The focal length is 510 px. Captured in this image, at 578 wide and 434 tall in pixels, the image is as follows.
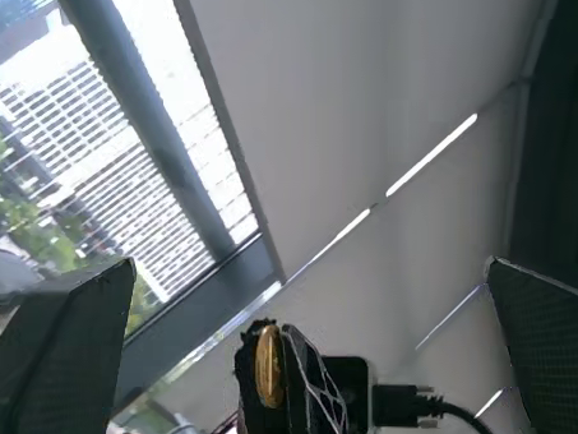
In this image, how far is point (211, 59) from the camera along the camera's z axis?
110.4 centimetres

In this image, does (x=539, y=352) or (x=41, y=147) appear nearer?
(x=539, y=352)

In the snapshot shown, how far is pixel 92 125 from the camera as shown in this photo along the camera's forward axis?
1553mm

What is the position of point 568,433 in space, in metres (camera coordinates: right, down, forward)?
(0.041, 0.032, 0.074)

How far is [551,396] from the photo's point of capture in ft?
0.26

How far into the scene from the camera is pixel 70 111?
1493 millimetres

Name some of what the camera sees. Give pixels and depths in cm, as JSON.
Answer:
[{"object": "coin", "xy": [268, 365], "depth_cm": 13.8}]

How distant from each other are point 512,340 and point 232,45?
1.12 metres

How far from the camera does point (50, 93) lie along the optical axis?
1.44 m

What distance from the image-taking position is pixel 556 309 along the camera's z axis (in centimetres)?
8.1

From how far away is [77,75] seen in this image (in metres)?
1.47

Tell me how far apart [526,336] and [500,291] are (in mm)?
14

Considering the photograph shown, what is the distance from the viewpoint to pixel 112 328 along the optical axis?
86 mm

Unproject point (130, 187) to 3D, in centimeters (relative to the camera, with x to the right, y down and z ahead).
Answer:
(-55.3, -10.4, 173.9)

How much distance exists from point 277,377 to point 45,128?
5.085ft
